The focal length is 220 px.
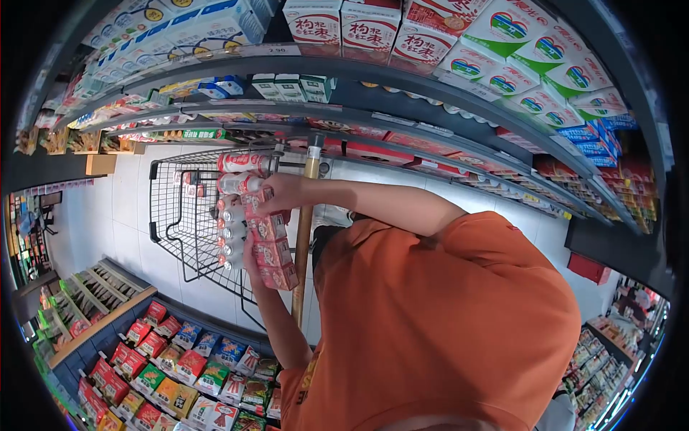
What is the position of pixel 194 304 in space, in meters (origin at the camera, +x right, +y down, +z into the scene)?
(-1.293, 0.735, 1.528)

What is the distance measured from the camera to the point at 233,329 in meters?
1.534

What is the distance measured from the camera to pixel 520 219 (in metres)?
1.440

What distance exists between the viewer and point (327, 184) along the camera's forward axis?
1.118ft

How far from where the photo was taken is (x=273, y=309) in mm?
449

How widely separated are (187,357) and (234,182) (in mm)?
1539

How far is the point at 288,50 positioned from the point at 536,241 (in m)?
2.357

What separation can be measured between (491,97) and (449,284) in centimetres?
28.7

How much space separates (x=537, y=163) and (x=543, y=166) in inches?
1.08

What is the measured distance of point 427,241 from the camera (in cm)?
40.0

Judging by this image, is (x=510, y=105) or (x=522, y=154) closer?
(x=510, y=105)

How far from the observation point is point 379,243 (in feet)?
1.313

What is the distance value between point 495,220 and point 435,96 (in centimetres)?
25.4

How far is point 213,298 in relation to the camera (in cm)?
148.4

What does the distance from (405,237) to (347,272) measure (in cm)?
12.7

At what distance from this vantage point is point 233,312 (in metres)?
1.506

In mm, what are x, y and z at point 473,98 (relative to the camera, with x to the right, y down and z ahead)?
(225, -209, 286)

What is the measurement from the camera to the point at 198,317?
1.533 m

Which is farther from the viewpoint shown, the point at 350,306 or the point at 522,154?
the point at 522,154

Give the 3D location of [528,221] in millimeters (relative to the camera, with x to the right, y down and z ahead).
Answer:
(1649, 6, 1447)
